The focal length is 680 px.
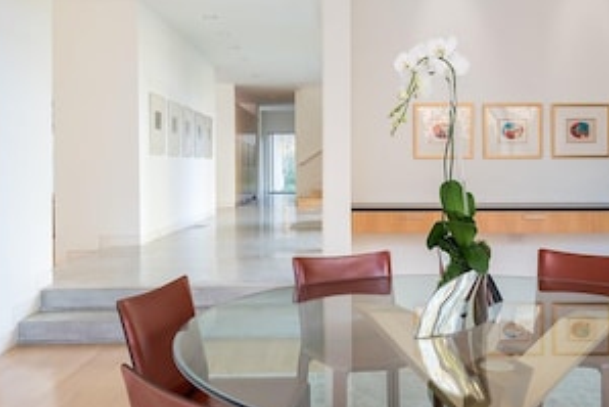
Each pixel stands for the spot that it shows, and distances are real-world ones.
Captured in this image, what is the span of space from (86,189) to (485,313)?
257 inches

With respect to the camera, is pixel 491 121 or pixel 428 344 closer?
pixel 428 344

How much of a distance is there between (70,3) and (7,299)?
167 inches

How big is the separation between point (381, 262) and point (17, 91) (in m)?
3.05

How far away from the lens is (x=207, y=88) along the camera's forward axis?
1205cm

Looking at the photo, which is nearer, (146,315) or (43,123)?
(146,315)

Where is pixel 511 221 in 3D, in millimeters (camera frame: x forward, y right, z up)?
(4416, 1399, -125)

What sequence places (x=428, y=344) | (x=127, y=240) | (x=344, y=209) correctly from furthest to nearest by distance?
(x=127, y=240), (x=344, y=209), (x=428, y=344)

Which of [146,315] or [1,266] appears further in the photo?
[1,266]

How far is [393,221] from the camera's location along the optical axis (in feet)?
14.7

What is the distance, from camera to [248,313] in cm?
241

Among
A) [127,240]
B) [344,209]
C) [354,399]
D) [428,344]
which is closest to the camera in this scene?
[354,399]

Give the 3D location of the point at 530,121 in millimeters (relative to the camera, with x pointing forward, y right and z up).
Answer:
(4976, 1720, 619)

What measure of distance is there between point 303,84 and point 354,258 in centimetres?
1252

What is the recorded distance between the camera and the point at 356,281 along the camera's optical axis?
3013 millimetres

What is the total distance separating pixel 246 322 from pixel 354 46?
322 cm

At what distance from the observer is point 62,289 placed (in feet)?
17.2

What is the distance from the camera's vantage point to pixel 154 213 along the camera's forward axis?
864cm

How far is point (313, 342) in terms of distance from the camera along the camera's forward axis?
2061mm

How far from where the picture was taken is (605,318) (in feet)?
7.25

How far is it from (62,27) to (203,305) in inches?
171

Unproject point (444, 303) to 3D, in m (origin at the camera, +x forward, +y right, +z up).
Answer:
(2.03, 0.43, -0.31)

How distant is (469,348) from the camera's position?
6.02 ft
